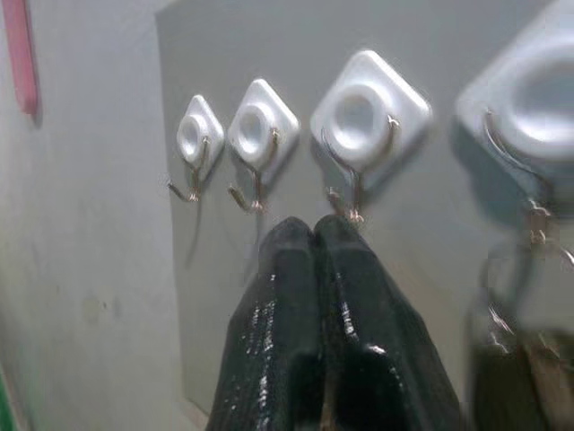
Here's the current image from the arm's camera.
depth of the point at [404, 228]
12.2 cm
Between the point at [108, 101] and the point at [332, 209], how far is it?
27.6 cm
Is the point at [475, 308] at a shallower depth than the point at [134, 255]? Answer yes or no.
yes
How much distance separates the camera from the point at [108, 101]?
32.6 cm
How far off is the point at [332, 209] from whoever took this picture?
14.4 cm
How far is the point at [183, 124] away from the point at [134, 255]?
15.3 cm
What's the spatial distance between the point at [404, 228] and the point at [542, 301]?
4.4 cm
